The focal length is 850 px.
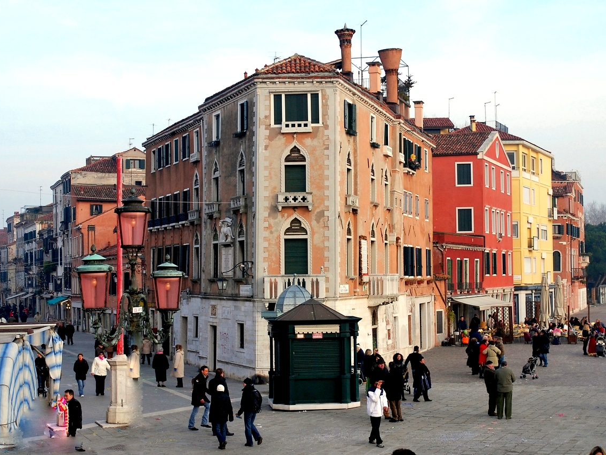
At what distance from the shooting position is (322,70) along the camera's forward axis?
31.4 metres

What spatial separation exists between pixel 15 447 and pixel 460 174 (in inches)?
1549

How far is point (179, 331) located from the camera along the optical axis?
39.9 meters

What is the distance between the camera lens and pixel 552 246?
73162 mm

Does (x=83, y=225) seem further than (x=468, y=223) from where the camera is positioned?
Yes

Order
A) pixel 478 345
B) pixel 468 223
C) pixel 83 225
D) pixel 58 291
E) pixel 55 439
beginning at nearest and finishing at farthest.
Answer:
1. pixel 55 439
2. pixel 478 345
3. pixel 468 223
4. pixel 83 225
5. pixel 58 291

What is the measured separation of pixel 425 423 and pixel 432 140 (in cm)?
2946

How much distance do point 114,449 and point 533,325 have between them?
3595cm

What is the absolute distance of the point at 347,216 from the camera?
3245 cm

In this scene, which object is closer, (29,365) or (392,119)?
(29,365)

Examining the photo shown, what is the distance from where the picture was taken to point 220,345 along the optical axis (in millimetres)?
34402

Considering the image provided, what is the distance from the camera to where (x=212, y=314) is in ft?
116

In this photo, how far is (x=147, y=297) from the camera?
45.7m

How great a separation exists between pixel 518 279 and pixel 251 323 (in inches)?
1424

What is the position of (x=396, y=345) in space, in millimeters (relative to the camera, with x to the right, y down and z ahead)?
(4338, 5478, 39342)

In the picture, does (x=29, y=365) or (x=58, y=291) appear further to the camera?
(x=58, y=291)

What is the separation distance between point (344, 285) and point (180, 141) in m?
13.2

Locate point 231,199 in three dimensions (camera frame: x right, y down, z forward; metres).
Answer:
(-2.77, -1.10, 32.96)

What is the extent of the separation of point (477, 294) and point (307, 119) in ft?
80.2

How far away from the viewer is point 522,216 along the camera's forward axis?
208 ft

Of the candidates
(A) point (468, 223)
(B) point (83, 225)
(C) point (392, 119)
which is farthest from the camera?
(B) point (83, 225)

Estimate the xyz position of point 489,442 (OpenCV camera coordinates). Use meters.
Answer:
(3.90, 4.51, 17.69)

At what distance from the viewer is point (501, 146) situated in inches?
2274
